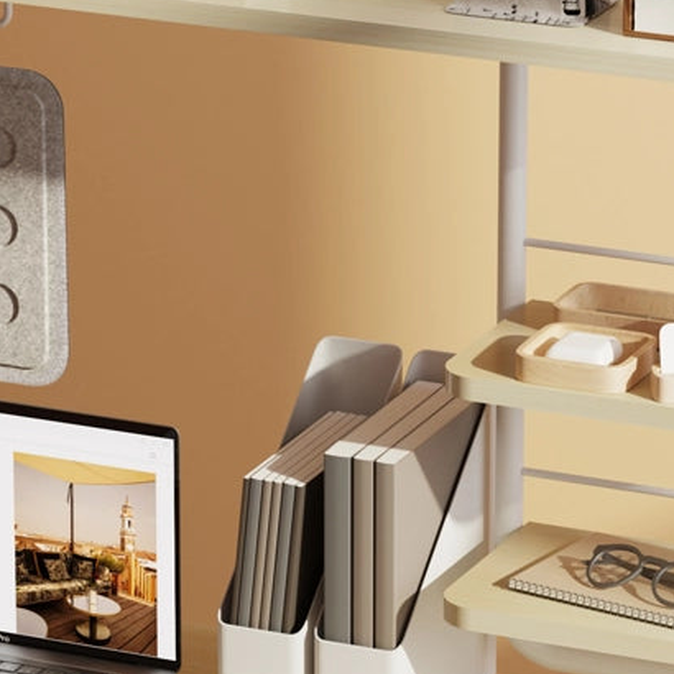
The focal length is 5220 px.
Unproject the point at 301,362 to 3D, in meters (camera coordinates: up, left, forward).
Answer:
(-0.03, 0.04, 6.31)

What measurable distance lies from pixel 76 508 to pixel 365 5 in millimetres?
592

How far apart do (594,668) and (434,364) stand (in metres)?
0.38

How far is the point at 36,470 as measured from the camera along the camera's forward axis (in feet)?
14.9

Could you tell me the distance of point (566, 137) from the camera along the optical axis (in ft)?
19.5

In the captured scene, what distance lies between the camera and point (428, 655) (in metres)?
4.32

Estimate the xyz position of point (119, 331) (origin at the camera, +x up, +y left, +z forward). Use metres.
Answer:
(0.01, 0.27, 6.44)

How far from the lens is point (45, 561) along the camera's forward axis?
457 cm

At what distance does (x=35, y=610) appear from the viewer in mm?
4605

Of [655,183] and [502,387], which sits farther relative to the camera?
[655,183]

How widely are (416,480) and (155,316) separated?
216 cm

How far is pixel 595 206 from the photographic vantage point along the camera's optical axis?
596cm

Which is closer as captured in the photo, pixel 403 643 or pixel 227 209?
pixel 403 643

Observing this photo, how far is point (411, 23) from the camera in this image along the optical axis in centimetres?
409

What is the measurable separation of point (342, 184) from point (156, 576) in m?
1.70

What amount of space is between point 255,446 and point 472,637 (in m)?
1.95

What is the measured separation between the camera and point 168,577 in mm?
4505

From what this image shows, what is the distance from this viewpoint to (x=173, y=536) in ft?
14.6

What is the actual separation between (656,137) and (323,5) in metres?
1.74

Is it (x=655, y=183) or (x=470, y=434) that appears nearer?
(x=470, y=434)

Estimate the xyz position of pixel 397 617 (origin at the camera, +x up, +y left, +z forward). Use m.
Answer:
(-0.23, -0.05, 4.24)
